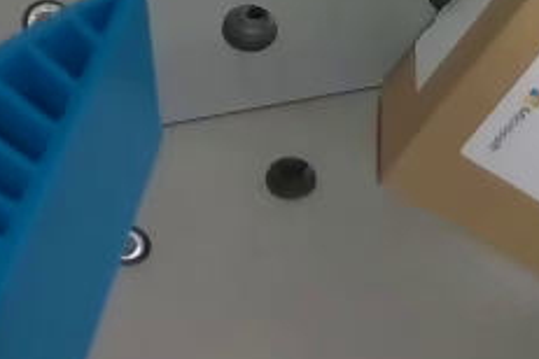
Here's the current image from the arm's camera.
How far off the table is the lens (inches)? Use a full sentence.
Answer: The lens's height over the table is 17 in.
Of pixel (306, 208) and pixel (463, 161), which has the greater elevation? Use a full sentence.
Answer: Of pixel (306, 208) and pixel (463, 161), pixel (463, 161) is higher.
